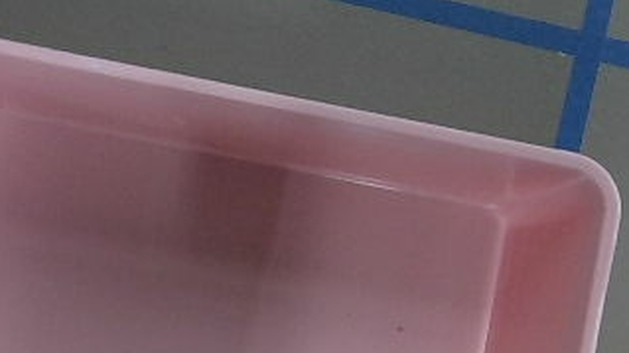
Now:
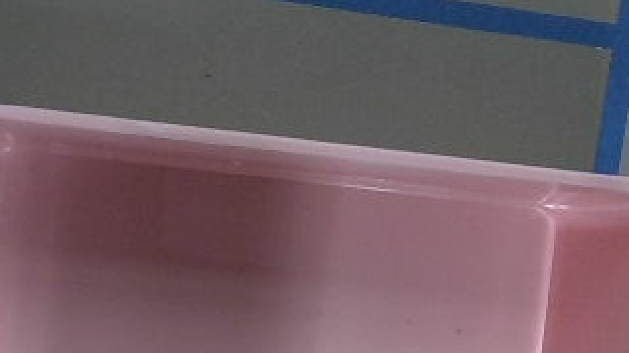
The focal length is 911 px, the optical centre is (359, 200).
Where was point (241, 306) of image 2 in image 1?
[177, 285]
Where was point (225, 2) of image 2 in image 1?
out of view
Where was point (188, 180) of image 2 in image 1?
[134, 151]
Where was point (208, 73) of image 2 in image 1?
[165, 46]
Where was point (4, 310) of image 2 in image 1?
out of view
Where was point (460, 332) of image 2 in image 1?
[401, 330]
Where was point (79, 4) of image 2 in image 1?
out of view
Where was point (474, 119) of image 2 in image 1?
[431, 114]
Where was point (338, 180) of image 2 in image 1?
[287, 163]
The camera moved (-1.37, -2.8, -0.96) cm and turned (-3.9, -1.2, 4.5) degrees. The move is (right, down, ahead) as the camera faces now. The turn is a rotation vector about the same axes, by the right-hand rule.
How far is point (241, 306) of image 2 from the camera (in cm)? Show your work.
Match in image 1: (177, 285)
Lens distortion: small
Without the rotation = (177, 285) rotated by (3.9, 1.2, -4.5) degrees = (202, 236)
Shift in y = 236 - 306 = -70 px
Pixels from centre = 236 - 200 = 36 px
Depth = (focal length * move down - pixels from centre * move ahead) / shift = (911 * (-2.8) - 36 * (-0.96)) / (-70) = (-2550.8 - (-34.56)) / (-70) = -2516.24 / (-70) = 35.9 cm
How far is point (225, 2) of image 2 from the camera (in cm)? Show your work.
Match in image 1: out of view, so can't triangulate
Estimated depth ≈ 35.8 cm
